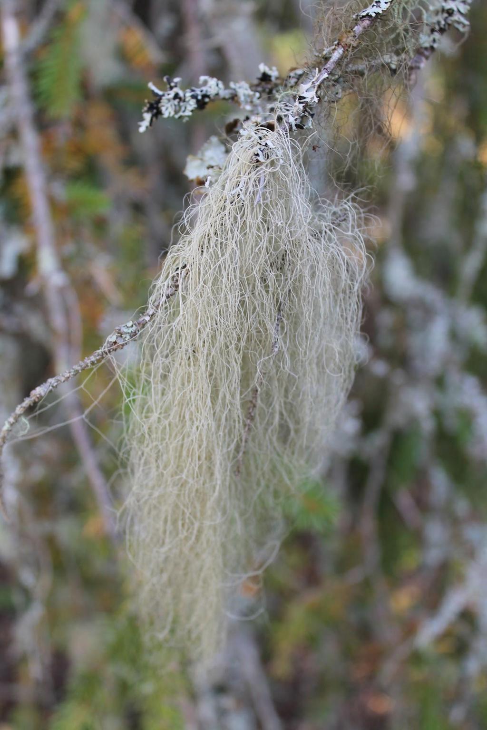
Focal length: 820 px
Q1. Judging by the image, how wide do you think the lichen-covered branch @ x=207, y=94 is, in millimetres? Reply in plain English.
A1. The real width of the lichen-covered branch @ x=207, y=94 is roughly 11 millimetres.

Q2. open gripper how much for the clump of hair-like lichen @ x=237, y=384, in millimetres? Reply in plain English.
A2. The real-world width of the clump of hair-like lichen @ x=237, y=384 is close to 81 millimetres.

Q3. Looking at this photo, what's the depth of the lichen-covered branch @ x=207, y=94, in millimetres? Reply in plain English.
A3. The depth at the lichen-covered branch @ x=207, y=94 is 321 millimetres.

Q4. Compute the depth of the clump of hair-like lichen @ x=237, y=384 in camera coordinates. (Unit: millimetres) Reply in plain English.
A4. The range from the camera to the clump of hair-like lichen @ x=237, y=384 is 305 millimetres.

